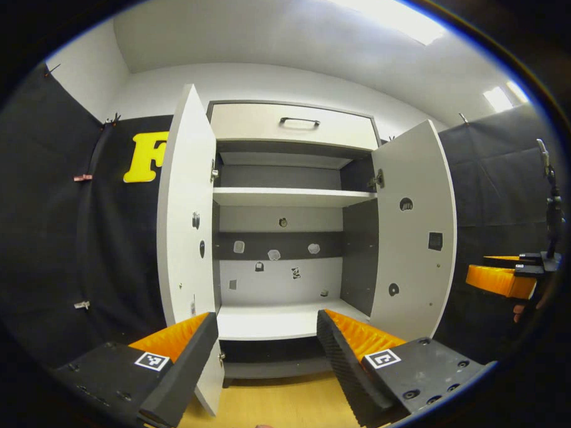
Seen from the camera, the cabinet at [278, 242] lies at a depth of 0.792 m.
The distance from the camera to the bottom shelf at [278, 321] comes out to 0.584 m.
The camera sees pixel [421, 317] at a depth of 0.305 m.
